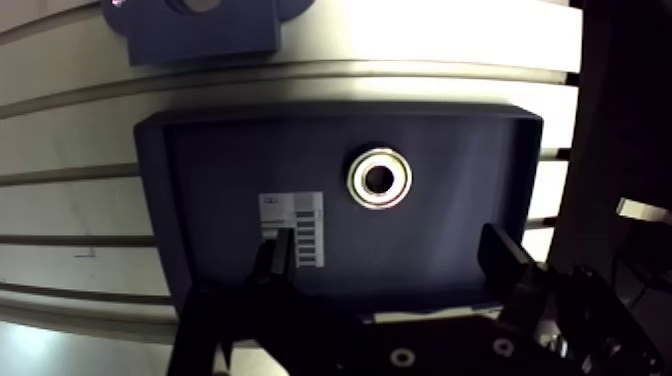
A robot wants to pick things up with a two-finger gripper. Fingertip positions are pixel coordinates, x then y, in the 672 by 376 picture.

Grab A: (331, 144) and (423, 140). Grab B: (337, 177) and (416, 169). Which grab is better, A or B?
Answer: B

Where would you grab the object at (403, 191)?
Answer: [[332, 197], [420, 150]]

